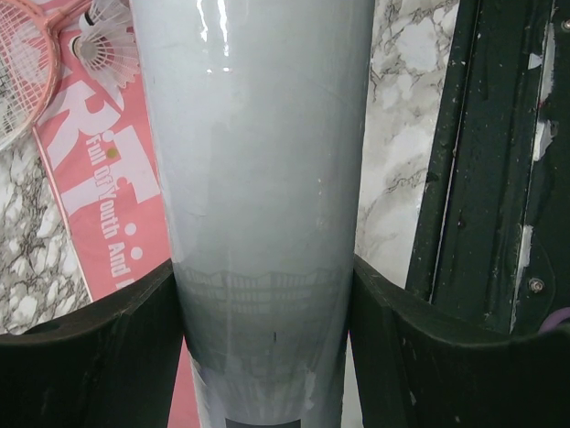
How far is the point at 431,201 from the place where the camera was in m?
0.323

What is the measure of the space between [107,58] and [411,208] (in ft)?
1.173

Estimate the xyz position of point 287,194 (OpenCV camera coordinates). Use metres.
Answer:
(0.001, -0.005, 0.088)

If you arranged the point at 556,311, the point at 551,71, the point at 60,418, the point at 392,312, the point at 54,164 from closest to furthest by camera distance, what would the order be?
the point at 60,418, the point at 392,312, the point at 556,311, the point at 551,71, the point at 54,164

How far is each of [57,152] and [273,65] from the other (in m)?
0.389

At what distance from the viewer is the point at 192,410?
299 mm

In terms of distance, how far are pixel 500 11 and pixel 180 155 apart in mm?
392

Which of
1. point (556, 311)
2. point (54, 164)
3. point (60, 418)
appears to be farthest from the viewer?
point (54, 164)

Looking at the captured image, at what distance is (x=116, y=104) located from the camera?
0.375 m

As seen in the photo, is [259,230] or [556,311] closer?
[259,230]

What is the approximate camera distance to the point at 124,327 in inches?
3.29

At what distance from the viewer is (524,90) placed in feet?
1.070

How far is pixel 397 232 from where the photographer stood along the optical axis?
12.61 inches

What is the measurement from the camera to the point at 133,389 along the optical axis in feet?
0.288

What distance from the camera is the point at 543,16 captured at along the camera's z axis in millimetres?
335

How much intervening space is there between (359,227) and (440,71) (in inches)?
6.73

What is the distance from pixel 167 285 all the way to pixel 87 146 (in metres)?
0.323

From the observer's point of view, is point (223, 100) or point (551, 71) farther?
point (551, 71)

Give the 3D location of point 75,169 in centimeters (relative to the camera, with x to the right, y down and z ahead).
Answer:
(-21.9, -4.7, 37.1)

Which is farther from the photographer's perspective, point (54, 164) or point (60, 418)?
point (54, 164)

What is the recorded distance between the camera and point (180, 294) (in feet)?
0.377

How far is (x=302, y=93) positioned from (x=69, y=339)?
6.8cm

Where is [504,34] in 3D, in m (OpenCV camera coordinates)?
(0.209, -0.171, 0.340)
